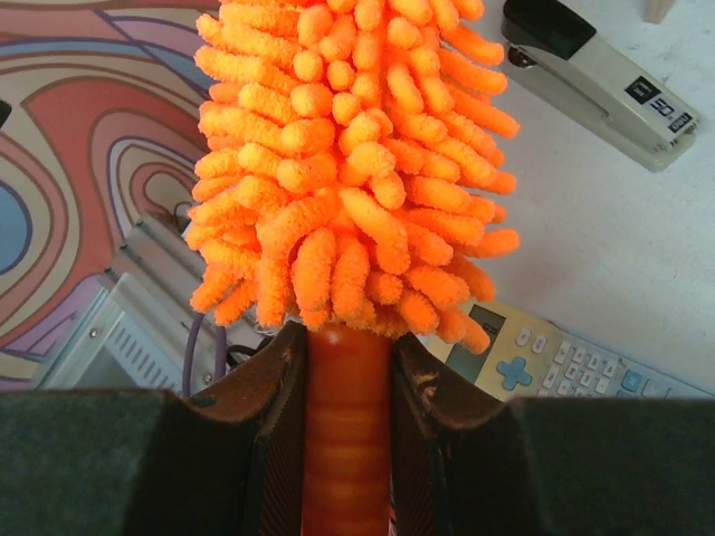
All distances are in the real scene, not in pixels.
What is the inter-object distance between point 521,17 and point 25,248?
1.457 feet

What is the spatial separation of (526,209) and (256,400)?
0.282 metres

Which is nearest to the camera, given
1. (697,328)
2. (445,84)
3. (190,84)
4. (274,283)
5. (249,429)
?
(249,429)

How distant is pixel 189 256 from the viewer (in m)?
0.426

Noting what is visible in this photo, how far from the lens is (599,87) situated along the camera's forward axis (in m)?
0.276

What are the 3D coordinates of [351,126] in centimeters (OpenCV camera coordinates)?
(-0.1, -3.6, 10.8)

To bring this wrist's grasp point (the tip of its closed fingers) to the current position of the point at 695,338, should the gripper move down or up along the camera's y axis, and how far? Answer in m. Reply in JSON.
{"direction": "down", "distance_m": 0.021}

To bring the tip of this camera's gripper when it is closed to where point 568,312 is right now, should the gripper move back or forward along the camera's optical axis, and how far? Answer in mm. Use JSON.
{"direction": "forward", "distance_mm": 136}

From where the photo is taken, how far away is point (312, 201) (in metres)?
0.105

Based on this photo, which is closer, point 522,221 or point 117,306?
point 522,221

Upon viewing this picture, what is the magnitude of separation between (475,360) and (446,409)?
22.1 centimetres

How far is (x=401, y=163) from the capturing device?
11.1cm

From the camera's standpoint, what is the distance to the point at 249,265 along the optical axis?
0.109m

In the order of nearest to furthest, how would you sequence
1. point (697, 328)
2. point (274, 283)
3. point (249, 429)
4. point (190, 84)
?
point (249, 429), point (274, 283), point (697, 328), point (190, 84)

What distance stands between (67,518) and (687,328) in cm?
31.4

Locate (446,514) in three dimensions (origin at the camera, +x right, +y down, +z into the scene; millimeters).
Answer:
(13, 34, 62)

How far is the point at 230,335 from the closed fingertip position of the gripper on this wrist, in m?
0.262

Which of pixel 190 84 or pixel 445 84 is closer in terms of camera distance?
pixel 445 84

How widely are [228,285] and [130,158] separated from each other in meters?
0.381

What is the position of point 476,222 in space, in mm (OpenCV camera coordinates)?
(31, -13, 115)

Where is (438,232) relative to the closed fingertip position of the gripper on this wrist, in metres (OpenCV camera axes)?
(0.023, -0.028, -0.035)

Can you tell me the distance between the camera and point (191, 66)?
0.427m

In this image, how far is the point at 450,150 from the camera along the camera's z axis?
117mm

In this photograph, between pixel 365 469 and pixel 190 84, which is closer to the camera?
pixel 365 469

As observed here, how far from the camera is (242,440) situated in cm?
5.1

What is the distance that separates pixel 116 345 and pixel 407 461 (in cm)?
41.7

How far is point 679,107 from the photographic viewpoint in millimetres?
260
